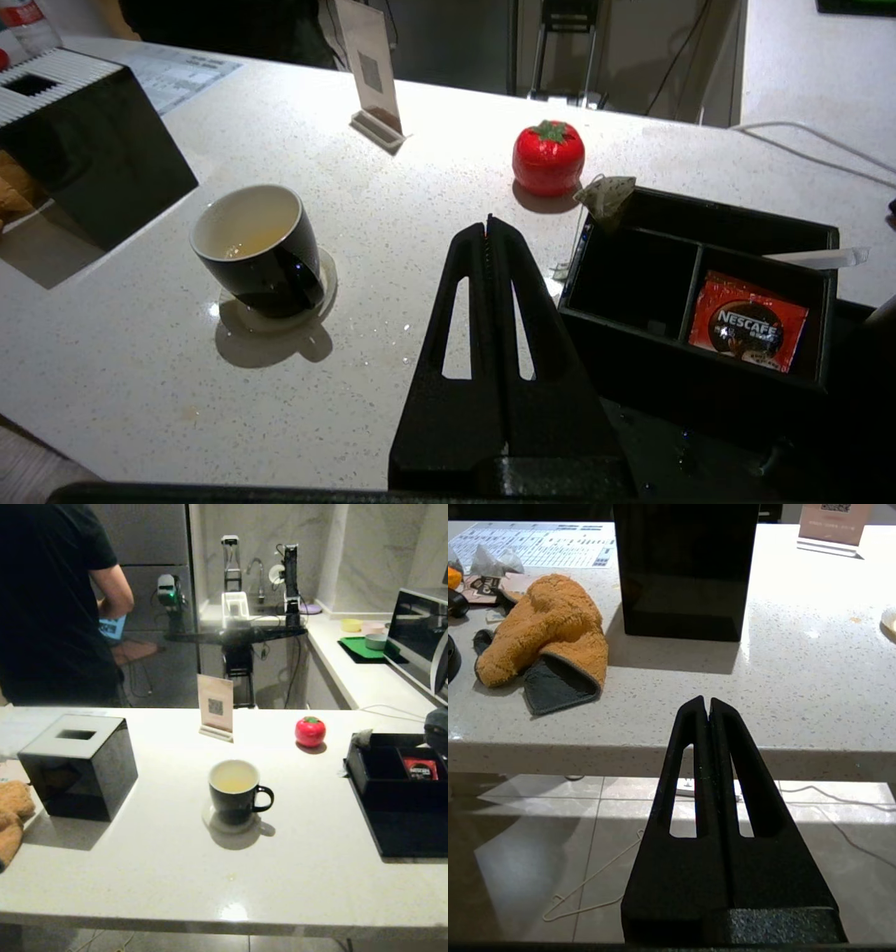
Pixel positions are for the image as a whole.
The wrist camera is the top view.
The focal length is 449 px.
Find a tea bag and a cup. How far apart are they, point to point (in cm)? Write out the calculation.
Tea bag: at (607, 196), depth ≈ 31.9 cm
Cup: at (262, 259), depth ≈ 33.5 cm
Difference across the image ≈ 25.7 cm
Depth difference = 33.5 − 31.9 = 1.6 cm
Distance = √(difference across the image² + depth difference²) = √(25.7² + 1.6²) = 25.7 cm
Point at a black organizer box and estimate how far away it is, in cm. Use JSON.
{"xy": [689, 371], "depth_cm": 28.5}
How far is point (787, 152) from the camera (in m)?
0.483
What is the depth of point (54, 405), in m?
0.376
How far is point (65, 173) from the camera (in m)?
0.434
